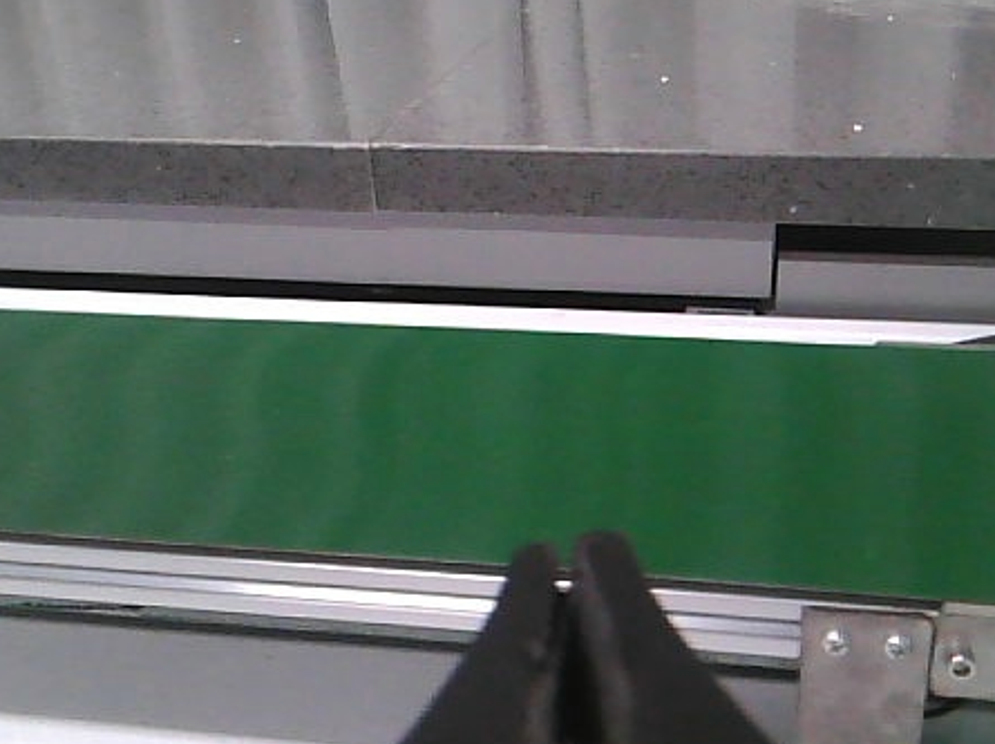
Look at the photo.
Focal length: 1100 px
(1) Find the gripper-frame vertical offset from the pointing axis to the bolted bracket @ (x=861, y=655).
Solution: Move 0.117 m down.
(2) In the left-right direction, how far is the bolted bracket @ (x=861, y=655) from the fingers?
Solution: Around 0.077 m to the right.
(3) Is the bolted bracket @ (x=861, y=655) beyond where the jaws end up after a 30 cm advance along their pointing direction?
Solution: No
